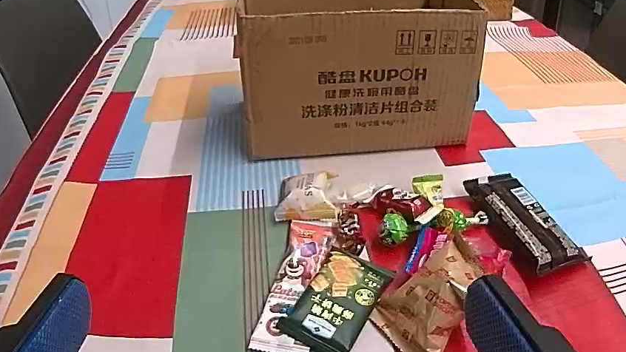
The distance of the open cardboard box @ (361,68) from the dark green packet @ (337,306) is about 8.4 inches.
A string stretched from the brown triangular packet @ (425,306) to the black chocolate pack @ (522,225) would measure 5.1 inches.
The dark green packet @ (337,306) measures 1.9 inches across.
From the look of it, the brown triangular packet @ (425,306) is 10.5 inches from the camera.
